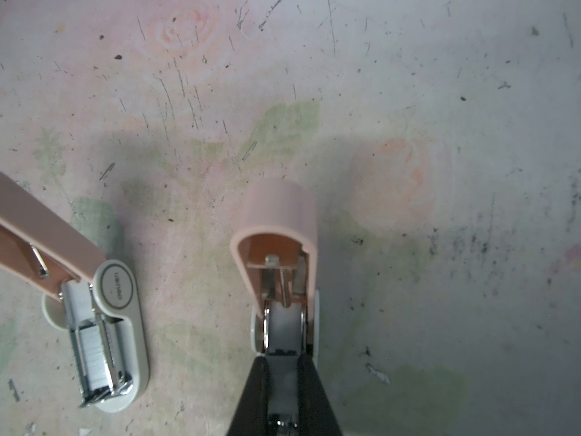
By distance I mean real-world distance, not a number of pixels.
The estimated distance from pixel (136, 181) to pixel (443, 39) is 7.3 inches.
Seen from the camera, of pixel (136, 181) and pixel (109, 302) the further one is pixel (136, 181).
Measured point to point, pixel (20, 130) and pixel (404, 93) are 9.2 inches apart.
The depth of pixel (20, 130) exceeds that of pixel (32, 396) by 1.1 inches.
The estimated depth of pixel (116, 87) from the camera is 5.9 inches.
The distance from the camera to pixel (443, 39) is 5.5 inches.
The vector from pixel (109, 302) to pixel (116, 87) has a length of 4.8 inches.
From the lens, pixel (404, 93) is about 5.3 inches away.
